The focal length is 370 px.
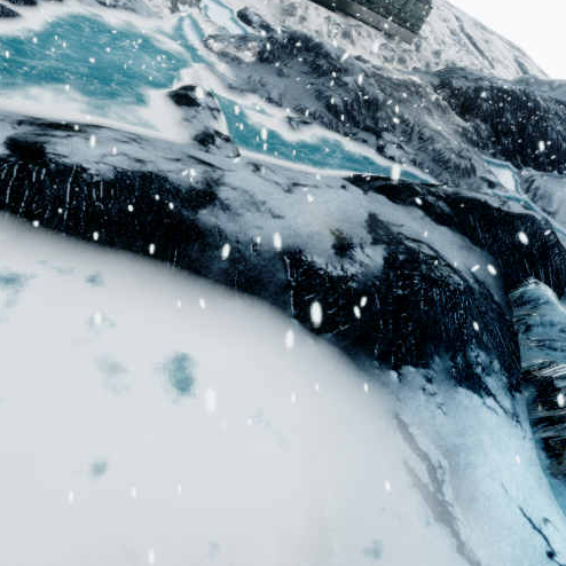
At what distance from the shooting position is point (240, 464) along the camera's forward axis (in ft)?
11.8

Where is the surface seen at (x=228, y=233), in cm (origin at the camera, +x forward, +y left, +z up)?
(519, 79, 71)

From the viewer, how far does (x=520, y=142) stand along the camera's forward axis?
65.2 feet

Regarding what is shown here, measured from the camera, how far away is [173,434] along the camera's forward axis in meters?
3.52

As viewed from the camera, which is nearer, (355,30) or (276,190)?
(276,190)

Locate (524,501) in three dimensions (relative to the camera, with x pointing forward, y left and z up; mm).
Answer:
(4402, -2805, -2545)

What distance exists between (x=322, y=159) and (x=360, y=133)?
2.37 m

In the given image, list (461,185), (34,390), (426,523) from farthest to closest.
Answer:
(461,185) → (426,523) → (34,390)

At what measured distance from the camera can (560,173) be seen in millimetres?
20838

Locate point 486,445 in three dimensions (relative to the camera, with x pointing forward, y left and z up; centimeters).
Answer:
(474, -256, -205)

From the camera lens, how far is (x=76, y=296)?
3958mm

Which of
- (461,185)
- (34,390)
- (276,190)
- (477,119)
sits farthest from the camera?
(477,119)

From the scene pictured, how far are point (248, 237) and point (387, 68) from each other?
12.6 m

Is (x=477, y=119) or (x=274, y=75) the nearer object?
(x=274, y=75)

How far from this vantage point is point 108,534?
2816mm

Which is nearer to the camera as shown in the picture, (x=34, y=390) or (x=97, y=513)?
(x=97, y=513)

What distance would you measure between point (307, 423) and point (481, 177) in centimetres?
1322

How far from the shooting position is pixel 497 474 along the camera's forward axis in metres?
4.52

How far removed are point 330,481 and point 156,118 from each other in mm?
7047

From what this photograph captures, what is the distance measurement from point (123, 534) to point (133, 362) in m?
1.52

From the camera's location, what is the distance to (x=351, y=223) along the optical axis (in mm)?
6561

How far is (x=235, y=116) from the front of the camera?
918 centimetres

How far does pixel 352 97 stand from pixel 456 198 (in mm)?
4804
